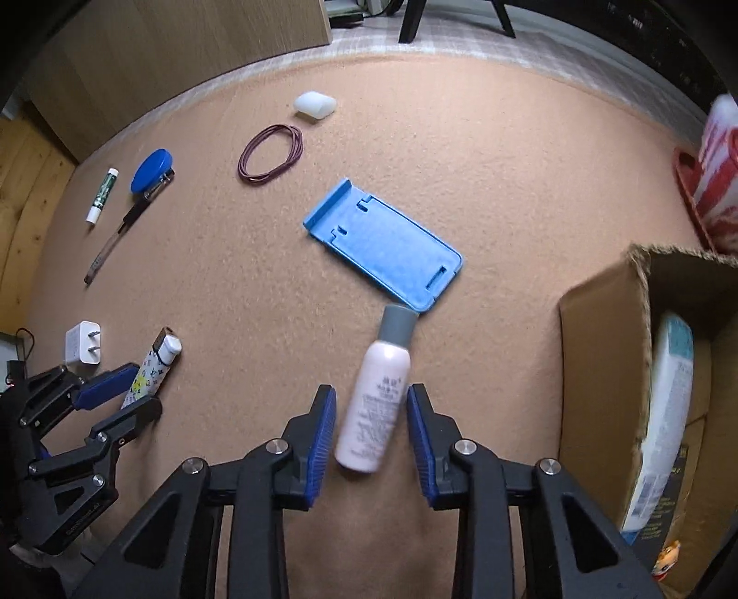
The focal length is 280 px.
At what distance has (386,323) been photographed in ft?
0.386

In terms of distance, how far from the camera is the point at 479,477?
6.4 centimetres

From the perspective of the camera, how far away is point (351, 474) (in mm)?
122

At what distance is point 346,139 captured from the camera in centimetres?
15.5

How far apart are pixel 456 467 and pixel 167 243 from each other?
0.719 feet

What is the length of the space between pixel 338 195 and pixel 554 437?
0.168 m

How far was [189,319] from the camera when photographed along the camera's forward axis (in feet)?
0.489

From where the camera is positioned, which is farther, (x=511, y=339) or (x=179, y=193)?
(x=179, y=193)

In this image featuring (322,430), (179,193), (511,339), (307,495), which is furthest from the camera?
(179,193)

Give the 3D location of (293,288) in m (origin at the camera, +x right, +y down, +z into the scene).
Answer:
(-0.039, -0.016, 0.142)

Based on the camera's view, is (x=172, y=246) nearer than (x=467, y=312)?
No

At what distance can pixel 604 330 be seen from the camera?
8.0cm

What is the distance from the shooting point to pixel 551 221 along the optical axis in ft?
0.423

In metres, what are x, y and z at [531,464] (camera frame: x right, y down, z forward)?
(0.079, 0.071, 0.110)

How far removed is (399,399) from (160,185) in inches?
9.76

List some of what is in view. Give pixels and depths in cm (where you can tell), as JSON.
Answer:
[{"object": "blue phone stand", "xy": [383, 247], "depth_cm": 13.4}, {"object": "white bottle", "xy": [664, 406]}, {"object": "white case", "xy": [315, 105], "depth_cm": 15.4}, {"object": "cardboard box", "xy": [600, 369], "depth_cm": 8.1}, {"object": "grey cap", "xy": [398, 326], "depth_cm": 11.6}]

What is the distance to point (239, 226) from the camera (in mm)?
155

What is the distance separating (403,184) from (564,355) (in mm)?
123
